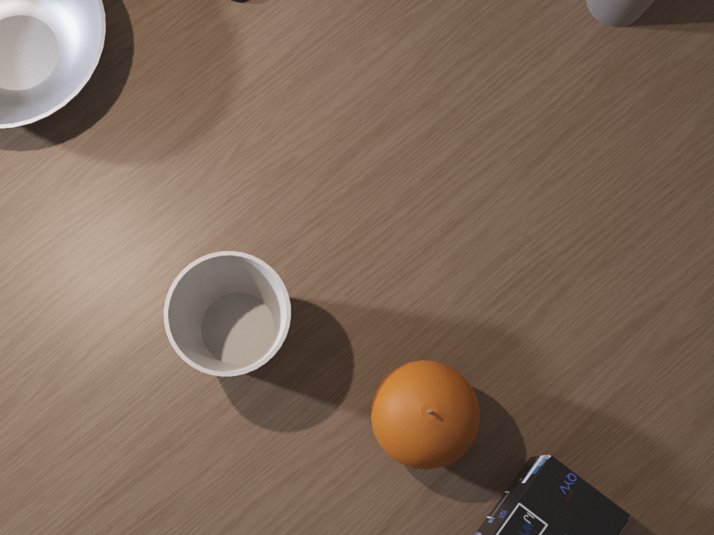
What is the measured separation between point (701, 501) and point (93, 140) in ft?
1.748

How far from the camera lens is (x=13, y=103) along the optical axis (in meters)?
0.817

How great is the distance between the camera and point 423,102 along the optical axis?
0.829 meters

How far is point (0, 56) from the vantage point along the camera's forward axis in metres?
0.827

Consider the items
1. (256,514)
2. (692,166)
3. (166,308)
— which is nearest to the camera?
(166,308)

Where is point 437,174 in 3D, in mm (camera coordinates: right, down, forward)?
(63, -72, 817)

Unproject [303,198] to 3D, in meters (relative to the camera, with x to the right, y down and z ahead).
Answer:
(-0.041, -0.054, 0.812)

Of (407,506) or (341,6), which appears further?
(341,6)

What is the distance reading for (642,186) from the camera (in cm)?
81.8

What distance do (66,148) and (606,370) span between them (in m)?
0.446

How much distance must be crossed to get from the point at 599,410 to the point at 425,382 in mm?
151

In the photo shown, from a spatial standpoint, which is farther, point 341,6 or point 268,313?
point 341,6

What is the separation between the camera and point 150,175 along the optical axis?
813mm

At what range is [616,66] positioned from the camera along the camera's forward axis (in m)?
0.837

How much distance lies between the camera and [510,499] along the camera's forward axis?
722 mm

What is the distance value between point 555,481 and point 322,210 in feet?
0.881

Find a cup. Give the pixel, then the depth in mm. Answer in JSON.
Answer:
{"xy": [227, 313], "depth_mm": 789}

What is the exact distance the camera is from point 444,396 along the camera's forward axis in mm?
715
